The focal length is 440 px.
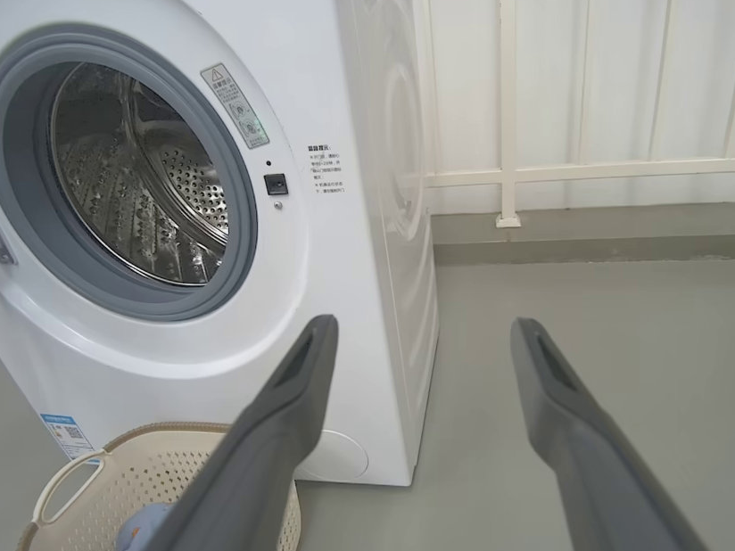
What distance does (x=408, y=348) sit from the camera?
1.954 ft

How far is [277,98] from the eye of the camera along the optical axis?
1.276 ft

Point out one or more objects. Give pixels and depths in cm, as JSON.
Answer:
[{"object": "white railing", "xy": [642, 168], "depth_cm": 104.7}]

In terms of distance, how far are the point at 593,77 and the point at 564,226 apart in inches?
15.20

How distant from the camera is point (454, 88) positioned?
1.121 metres

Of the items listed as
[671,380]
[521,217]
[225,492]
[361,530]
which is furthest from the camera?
[521,217]

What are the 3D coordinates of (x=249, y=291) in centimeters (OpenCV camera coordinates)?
(-13.4, 1.8, 52.1)

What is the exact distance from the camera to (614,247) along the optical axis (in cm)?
107.1

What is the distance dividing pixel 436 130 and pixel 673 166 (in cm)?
61.2

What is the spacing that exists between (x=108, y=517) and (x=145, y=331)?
0.245 metres

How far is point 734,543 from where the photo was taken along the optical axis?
1.521ft

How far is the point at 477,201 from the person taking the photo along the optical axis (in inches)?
49.57

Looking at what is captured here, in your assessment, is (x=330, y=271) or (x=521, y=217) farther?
(x=521, y=217)

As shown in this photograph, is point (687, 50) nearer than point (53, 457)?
No

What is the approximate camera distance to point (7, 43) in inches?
17.05

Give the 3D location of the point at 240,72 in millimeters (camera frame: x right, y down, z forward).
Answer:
(-114, -183, 399)

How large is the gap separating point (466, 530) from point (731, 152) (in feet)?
3.540

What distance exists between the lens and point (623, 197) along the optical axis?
118.6 centimetres
